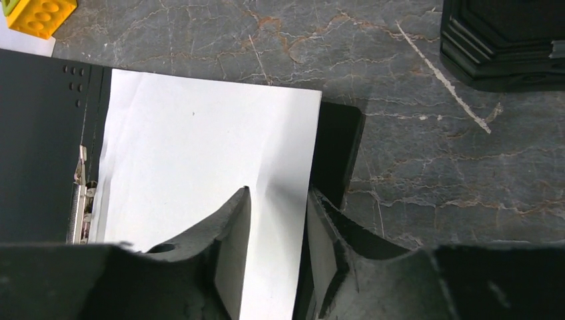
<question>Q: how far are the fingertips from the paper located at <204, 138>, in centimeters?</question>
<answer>around 8.0cm</answer>
